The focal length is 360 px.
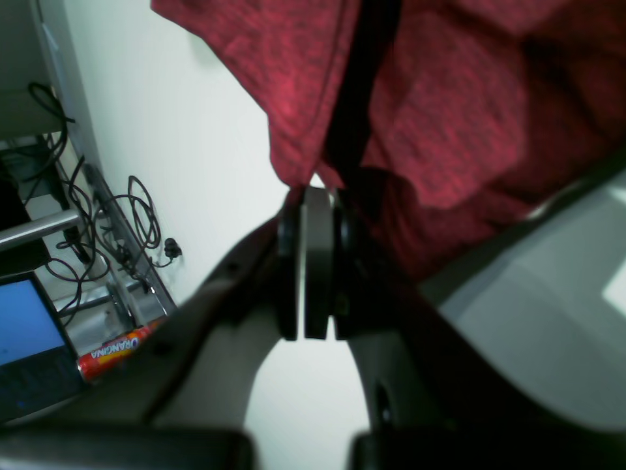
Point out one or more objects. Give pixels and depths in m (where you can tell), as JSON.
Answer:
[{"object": "orange can", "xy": [113, 346], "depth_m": 0.716}, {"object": "fabric", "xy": [452, 98]}]

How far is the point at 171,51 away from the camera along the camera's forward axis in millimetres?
227

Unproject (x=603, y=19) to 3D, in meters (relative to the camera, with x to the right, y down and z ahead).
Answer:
(0.056, -0.041, 0.067)

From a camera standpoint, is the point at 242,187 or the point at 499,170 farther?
the point at 242,187

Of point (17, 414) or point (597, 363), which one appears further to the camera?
point (17, 414)

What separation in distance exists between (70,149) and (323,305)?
0.968 m

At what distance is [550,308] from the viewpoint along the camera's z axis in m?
0.097

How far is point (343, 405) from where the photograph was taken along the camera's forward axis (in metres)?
0.221

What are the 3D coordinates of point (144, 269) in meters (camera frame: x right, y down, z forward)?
(-0.257, 0.053, 0.542)

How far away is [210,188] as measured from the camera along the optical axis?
0.261 meters

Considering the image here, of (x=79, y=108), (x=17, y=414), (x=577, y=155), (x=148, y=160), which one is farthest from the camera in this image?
(x=17, y=414)

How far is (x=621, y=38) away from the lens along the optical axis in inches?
2.59

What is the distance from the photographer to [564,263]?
90 mm

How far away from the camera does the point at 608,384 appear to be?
91 millimetres

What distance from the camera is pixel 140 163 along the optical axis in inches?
15.70

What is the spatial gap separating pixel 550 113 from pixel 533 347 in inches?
2.62

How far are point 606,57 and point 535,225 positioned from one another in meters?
0.041

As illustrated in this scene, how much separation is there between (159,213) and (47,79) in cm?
47.2
